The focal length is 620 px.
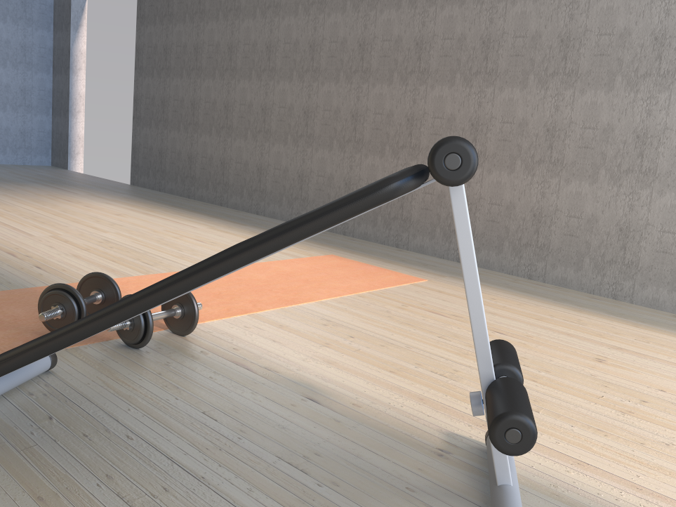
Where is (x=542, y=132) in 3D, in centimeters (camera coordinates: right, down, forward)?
(119, -71, 363)

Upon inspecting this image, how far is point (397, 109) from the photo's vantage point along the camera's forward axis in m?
4.30

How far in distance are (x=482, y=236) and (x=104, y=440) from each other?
2948mm

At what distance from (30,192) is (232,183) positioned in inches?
66.2

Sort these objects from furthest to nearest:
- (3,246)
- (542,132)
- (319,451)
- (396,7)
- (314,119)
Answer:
(314,119) → (396,7) → (542,132) → (3,246) → (319,451)

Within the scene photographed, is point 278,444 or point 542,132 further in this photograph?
point 542,132

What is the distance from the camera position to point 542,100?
361 centimetres

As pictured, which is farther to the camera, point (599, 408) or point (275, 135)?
point (275, 135)

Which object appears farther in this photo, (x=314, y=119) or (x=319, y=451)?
(x=314, y=119)

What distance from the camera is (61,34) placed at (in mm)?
7464

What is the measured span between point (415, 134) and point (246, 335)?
7.95 ft

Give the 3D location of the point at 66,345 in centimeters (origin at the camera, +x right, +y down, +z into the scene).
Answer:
(-55, 19, 126)

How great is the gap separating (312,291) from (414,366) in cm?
95

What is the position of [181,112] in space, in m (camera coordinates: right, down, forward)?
(-1.50, -1.35, 5.97)

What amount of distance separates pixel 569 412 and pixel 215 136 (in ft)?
14.7

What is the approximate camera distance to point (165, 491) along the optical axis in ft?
4.10

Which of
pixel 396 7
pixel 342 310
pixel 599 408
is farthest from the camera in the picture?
pixel 396 7

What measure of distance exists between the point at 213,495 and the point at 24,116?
754 cm

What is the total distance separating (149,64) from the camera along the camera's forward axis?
627 cm

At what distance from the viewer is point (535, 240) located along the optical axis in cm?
370

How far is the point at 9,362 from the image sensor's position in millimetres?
1285

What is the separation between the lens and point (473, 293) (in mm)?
1223

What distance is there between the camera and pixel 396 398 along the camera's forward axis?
1.81 m
